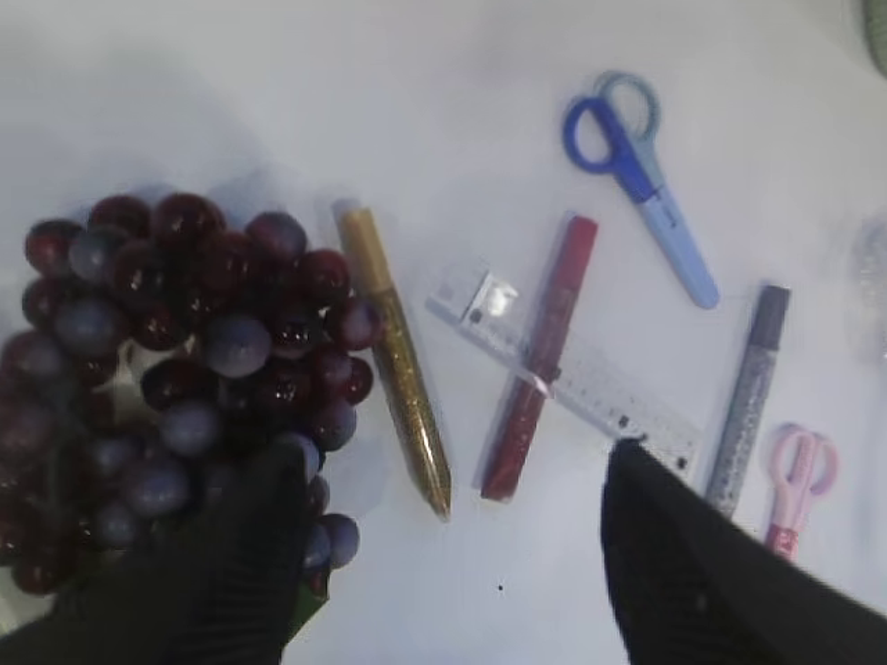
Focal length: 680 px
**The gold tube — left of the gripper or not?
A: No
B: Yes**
B

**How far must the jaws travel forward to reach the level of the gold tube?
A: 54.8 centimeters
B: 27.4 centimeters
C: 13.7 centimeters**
C

